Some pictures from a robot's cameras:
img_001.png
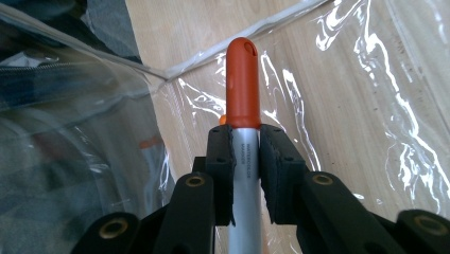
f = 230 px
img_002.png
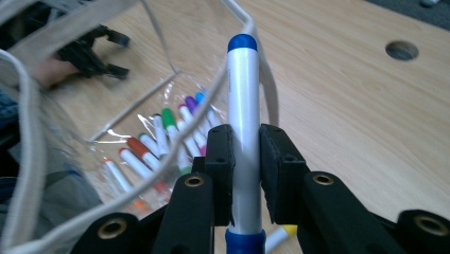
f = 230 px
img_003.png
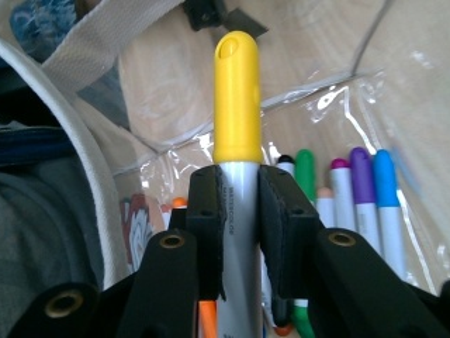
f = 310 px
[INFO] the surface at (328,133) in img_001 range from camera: 186 mm
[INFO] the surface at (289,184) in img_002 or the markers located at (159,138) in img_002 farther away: The markers located at (159,138) in img_002
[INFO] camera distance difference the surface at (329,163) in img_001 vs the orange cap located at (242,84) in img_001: 63 mm
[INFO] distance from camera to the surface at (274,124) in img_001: 198 mm
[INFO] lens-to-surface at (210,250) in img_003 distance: 78 mm
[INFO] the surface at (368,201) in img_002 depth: 283 mm
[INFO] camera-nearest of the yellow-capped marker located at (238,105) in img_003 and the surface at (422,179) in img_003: The yellow-capped marker located at (238,105) in img_003
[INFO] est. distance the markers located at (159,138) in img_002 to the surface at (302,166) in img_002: 295 mm
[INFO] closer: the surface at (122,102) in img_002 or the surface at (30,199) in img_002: The surface at (30,199) in img_002
